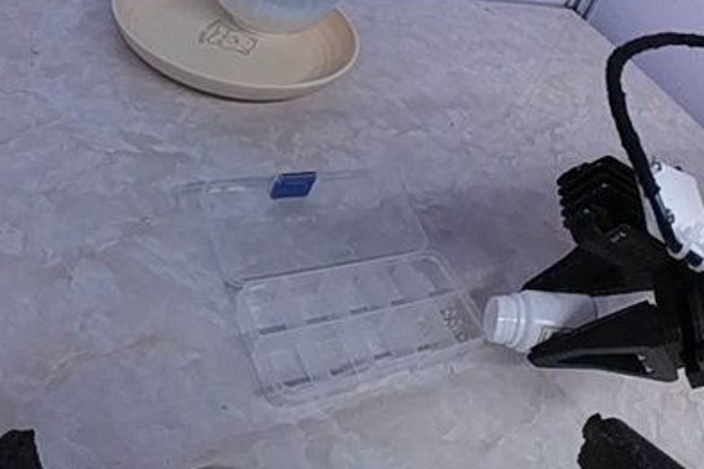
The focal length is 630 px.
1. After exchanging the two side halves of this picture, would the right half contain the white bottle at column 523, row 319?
No
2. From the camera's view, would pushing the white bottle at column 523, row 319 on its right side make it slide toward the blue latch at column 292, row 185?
Yes
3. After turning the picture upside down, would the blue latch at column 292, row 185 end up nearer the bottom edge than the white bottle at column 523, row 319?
Yes
